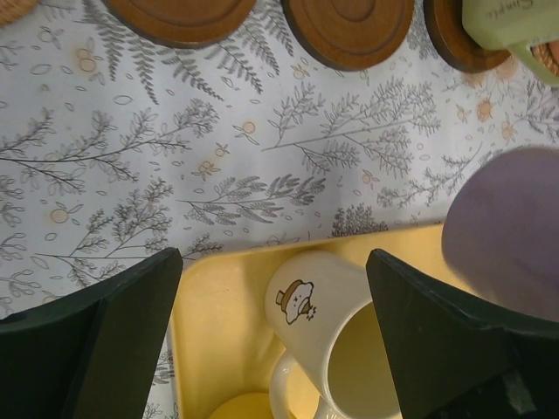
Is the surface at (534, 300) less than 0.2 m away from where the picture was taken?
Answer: Yes.
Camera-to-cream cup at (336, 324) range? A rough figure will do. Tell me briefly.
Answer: That's 0.18 m.
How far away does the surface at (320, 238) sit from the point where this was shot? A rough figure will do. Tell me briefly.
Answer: Somewhere near 0.27 m.
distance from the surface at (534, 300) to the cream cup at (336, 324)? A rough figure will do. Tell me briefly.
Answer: 0.09 m
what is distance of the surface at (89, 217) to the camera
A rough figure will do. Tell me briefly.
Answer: The camera is 0.21 m from the surface at (89, 217).
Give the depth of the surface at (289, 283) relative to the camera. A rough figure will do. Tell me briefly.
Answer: Depth: 0.23 m.
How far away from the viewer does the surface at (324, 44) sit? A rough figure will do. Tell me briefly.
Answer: Around 0.24 m.
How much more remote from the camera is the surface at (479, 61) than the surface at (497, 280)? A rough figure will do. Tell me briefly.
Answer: Approximately 0.15 m.
